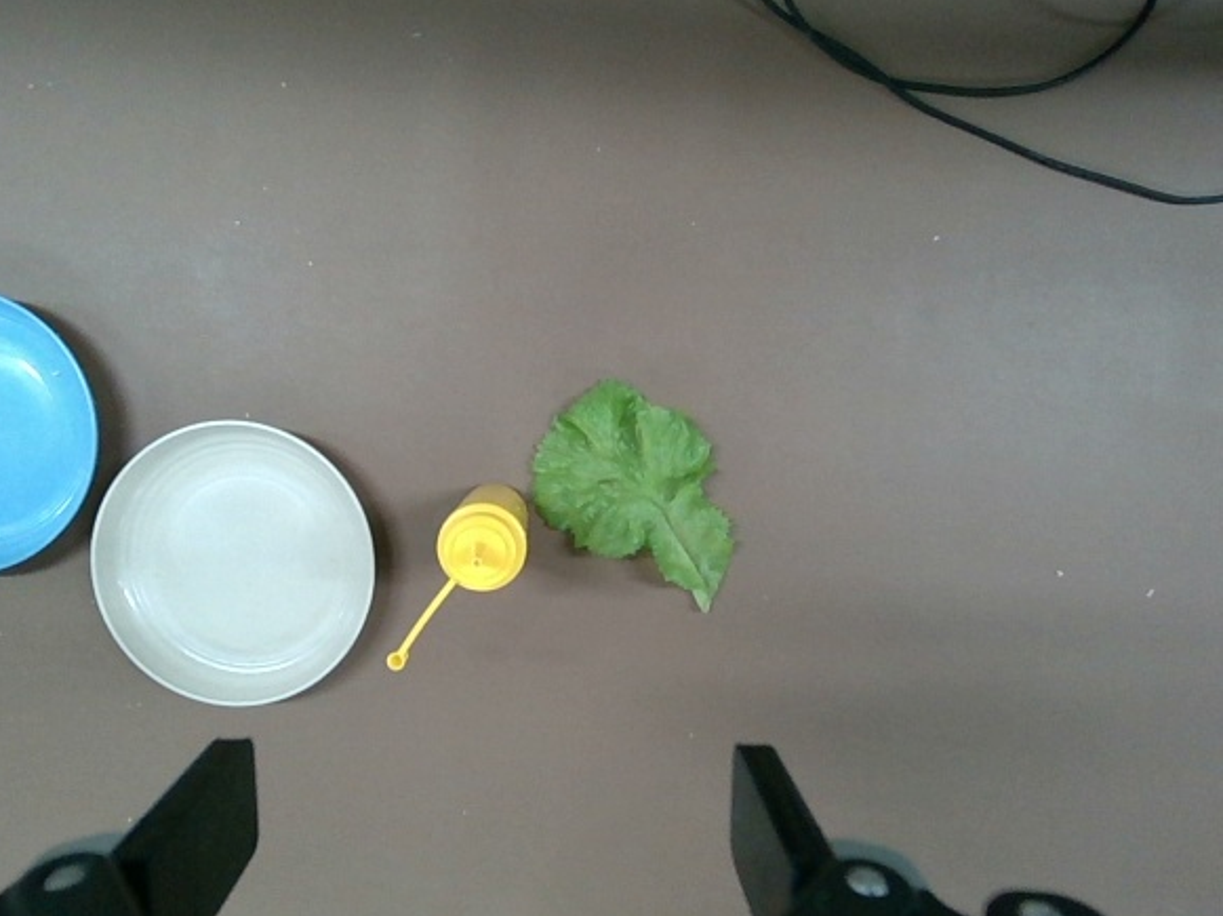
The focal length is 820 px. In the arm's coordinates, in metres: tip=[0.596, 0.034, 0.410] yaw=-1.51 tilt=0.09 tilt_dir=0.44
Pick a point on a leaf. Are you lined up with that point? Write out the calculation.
Leaf: at (622, 468)
Going straight down, the gripper lands at: (553, 530)
Gap right in the image ≈ 0.048 m
Gap up in the image ≈ 0.043 m
Image right, in the arm's axes = (cos(yaw), sin(yaw)) = (cos(-1.51), sin(-1.51)) = (0.061, -0.998)
Image up, in the arm's axes = (-sin(yaw), cos(yaw)) = (0.998, 0.061)
Move = gap right * image right + gap up * image up = 0.048 * (0.061, -0.998) + 0.043 * (0.998, 0.061) = (0.046, -0.045) m
Target = tip + move = (0.596, 0.034) + (0.046, -0.045) = (0.642, -0.011) m
Distance to move = sqrt(0.046^2 + (-0.045)^2) = 0.064 m
Lined up (within 0.02 m)? 0.064 >= 0.02, so no
